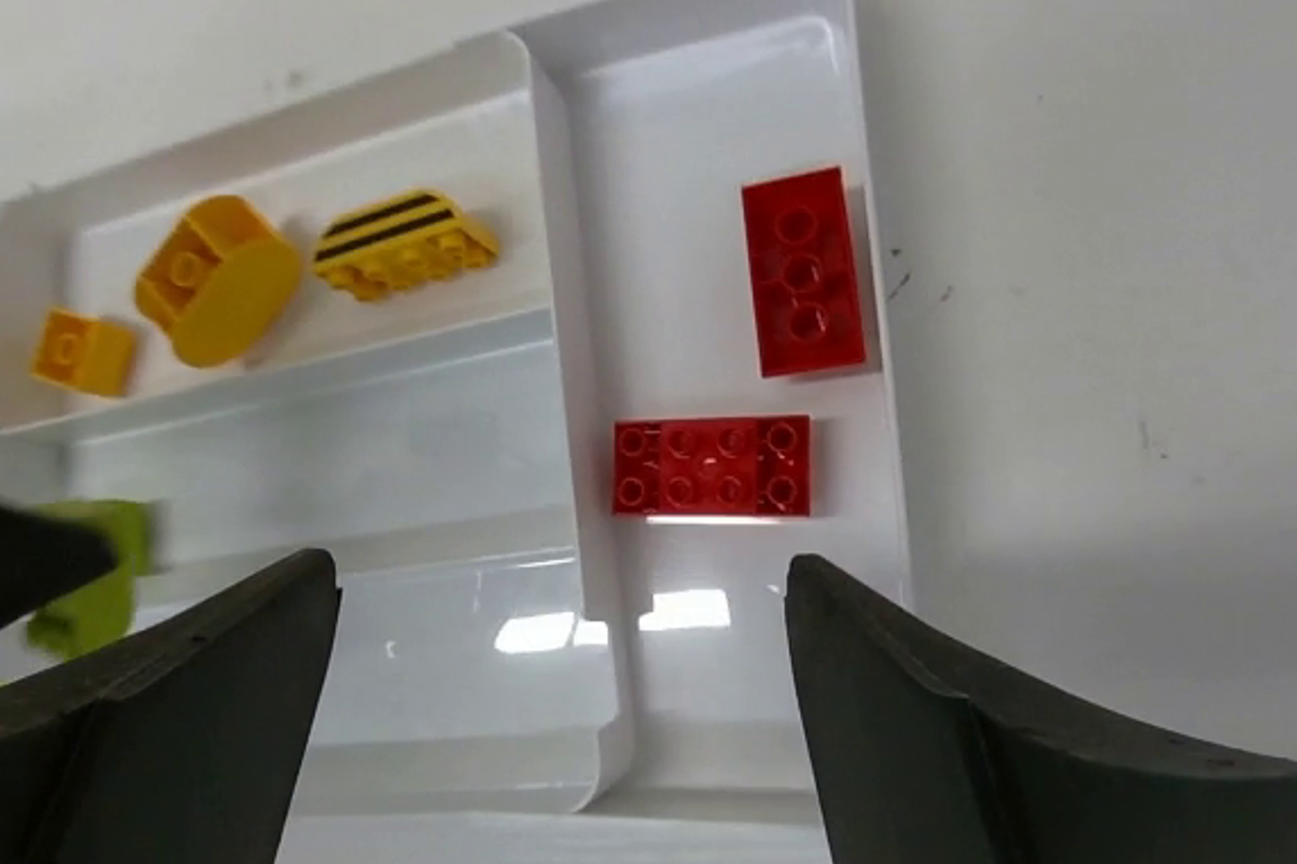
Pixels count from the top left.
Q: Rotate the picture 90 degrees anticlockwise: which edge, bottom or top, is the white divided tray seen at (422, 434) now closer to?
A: bottom
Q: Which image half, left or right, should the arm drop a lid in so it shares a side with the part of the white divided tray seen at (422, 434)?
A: left
